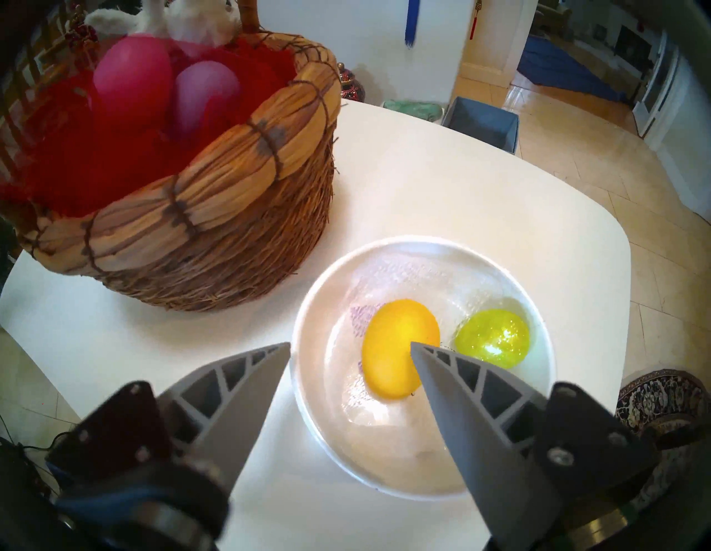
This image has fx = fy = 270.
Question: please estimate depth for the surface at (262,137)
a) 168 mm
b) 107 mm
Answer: b

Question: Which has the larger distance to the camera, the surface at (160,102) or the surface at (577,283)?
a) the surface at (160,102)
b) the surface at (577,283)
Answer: b

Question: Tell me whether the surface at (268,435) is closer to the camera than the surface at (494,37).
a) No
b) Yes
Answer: b

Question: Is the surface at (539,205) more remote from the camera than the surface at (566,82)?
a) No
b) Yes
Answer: a

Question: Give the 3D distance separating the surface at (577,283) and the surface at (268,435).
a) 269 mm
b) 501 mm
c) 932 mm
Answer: a

